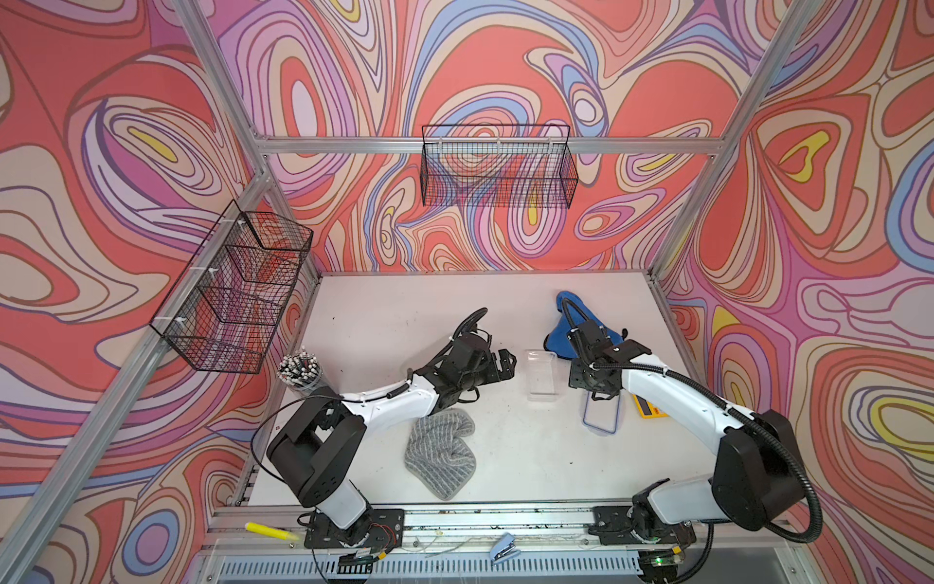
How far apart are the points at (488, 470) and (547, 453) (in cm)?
14.7
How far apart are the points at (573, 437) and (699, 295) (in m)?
0.564
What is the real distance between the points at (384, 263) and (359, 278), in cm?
10.6
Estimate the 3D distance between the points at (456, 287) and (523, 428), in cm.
54.8
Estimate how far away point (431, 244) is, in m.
1.176
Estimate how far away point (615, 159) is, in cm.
97.1
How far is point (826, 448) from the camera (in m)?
0.666
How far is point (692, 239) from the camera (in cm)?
106.8
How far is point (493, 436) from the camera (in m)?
0.870
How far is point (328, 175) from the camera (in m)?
0.986
